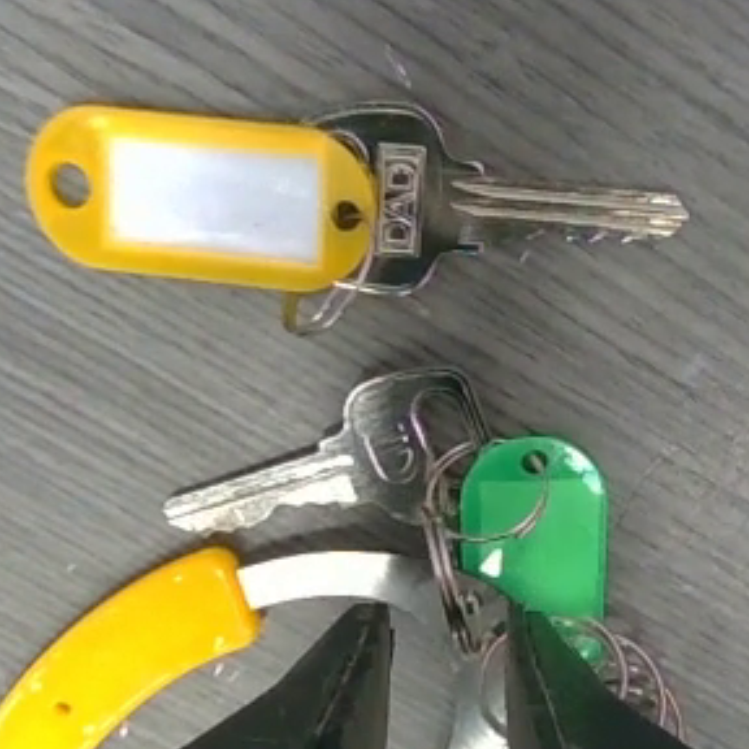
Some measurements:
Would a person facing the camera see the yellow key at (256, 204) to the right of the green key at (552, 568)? yes
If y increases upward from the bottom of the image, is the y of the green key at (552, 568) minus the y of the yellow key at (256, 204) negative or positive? negative
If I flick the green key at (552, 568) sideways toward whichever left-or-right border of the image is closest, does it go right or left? right
